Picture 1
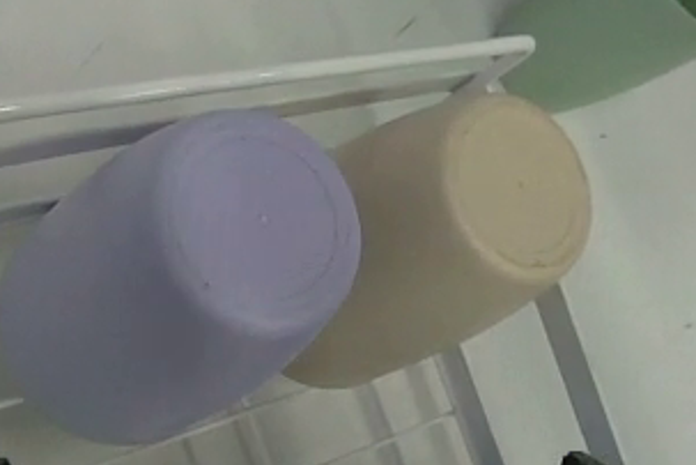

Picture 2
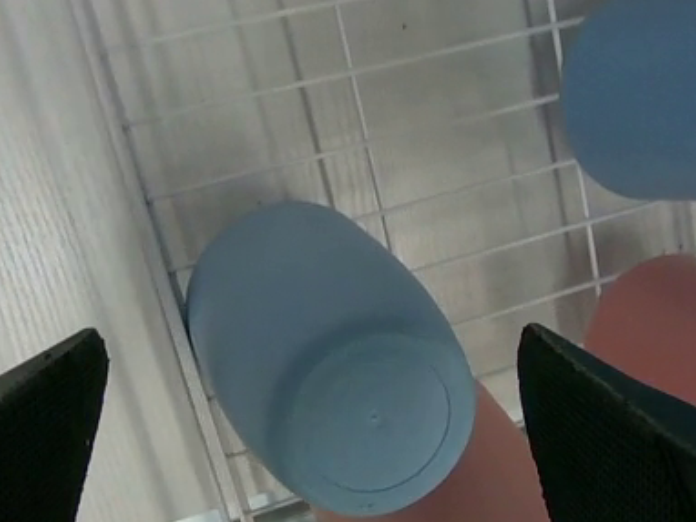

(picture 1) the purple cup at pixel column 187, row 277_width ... 6.0 centimetres
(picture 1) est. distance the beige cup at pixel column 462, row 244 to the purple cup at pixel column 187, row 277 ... 7.5 centimetres
